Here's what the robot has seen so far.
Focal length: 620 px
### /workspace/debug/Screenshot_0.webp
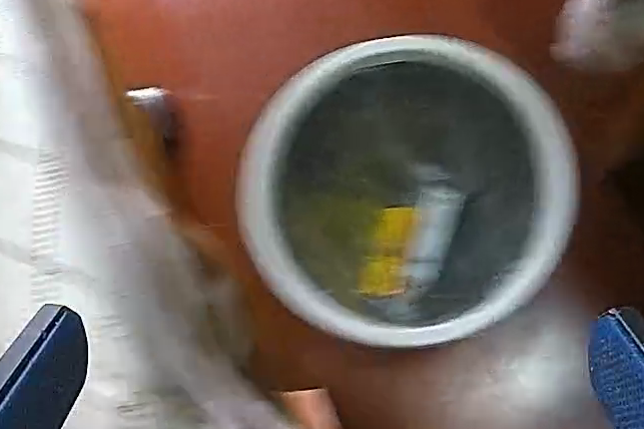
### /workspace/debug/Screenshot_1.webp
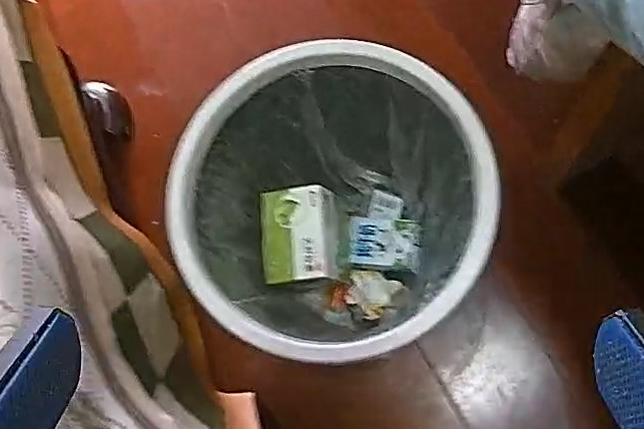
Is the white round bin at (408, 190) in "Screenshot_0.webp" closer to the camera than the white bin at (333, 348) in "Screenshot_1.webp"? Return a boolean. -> False
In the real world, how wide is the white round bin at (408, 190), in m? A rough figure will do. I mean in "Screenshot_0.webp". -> Approximately 0.26 m.
